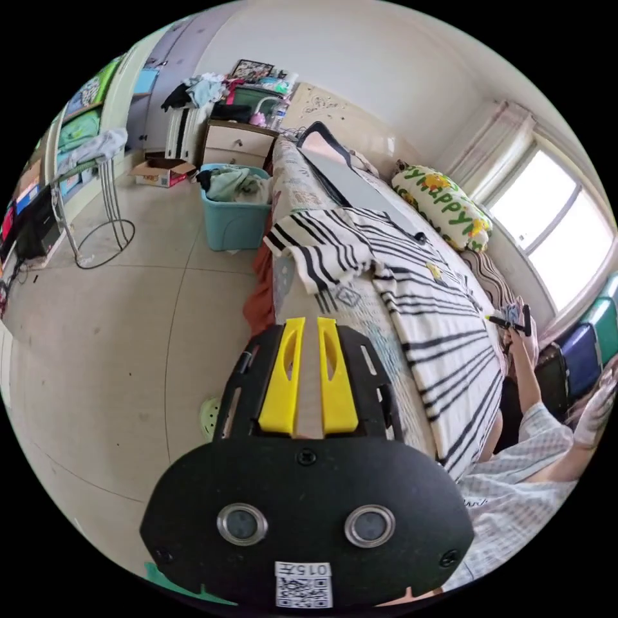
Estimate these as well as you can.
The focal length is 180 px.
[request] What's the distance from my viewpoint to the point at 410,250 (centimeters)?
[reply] 42.0
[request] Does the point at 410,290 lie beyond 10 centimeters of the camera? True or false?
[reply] True
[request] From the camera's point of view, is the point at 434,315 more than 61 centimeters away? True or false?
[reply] False
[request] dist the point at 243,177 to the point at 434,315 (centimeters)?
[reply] 88.4
